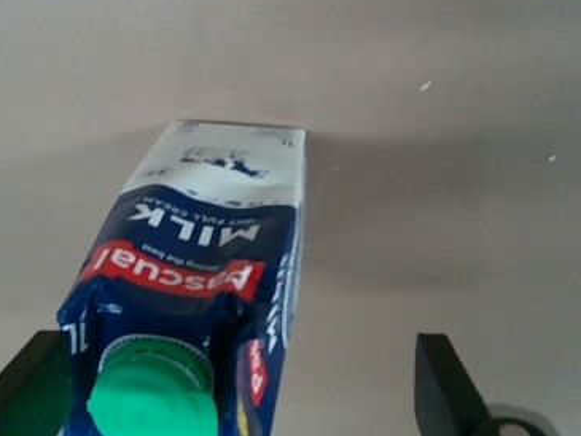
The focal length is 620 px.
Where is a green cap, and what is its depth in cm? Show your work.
Position in the image: (150, 403)
Opposite edges: (88, 399), (212, 399)
Size in pixels = 212 - 88 = 124 px
Real size ≈ 3.3 cm
Depth = focal length · real size / size in pixels = 620 · 3.3 / 124 = 16.5 cm
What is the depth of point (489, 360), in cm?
38.7
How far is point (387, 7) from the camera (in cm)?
32.5
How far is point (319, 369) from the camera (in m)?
0.39
